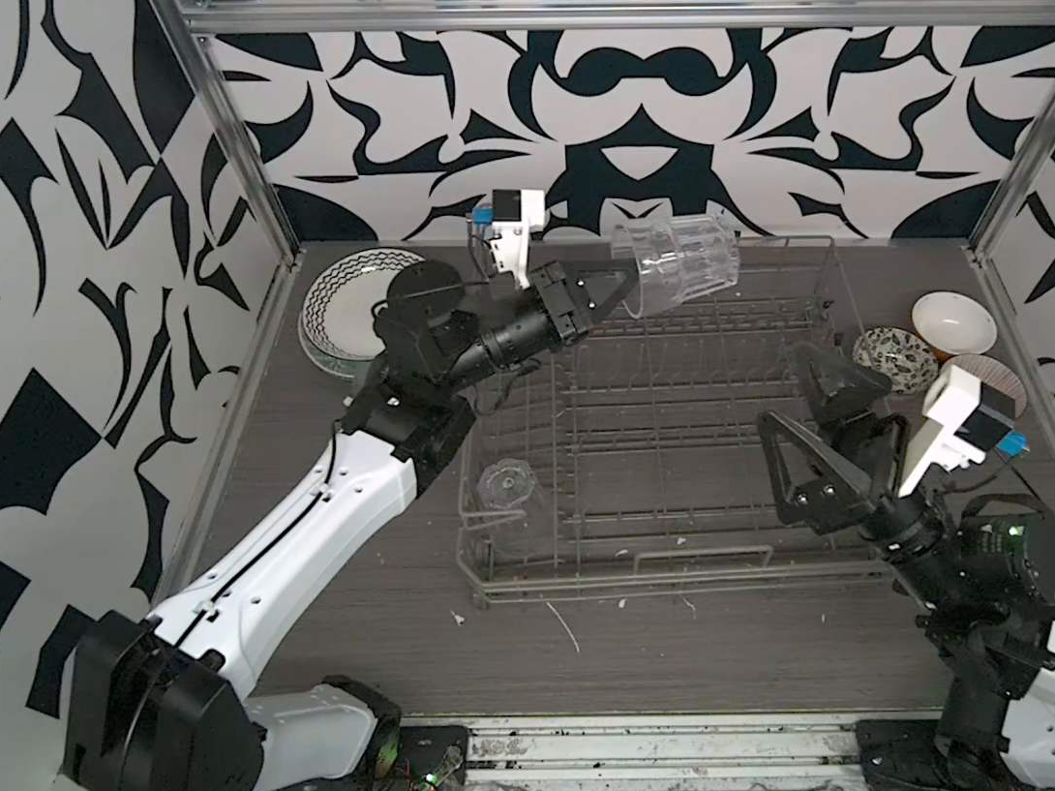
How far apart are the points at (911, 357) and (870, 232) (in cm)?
30.3
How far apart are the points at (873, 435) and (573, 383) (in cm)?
49.2
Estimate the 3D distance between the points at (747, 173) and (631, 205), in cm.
19.6
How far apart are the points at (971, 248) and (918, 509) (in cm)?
89.6
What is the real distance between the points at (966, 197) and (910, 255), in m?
0.126
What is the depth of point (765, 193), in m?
1.204
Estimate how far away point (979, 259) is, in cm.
128.1
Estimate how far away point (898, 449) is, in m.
0.523
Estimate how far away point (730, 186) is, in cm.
119.6
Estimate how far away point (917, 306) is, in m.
1.083
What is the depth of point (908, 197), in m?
1.212
